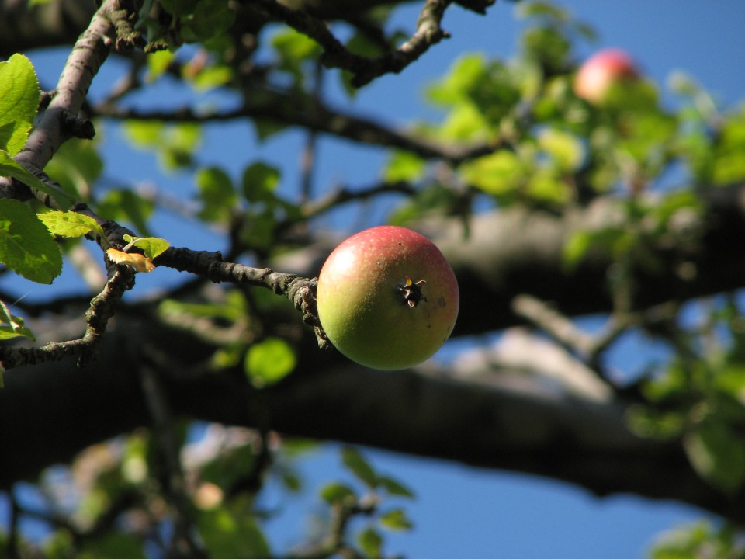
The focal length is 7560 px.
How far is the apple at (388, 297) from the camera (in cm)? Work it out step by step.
Edge pixels: (315, 297), (460, 297)
True size ~ 5.6 cm
Size in the image = 460 - 315 = 145 px
Depth = focal length * true size / size in the image = 7560 * 5.6 / 145 = 292.0 cm
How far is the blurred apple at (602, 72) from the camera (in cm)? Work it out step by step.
Edge pixels: (575, 93), (631, 57)
True size ~ 5.5 cm
Size in the image = sqrt((631 - 575)**2 + (93 - 57)**2) = 67 px
Depth = focal length * true size / size in the image = 7560 * 5.5 / 67 = 620.6 cm
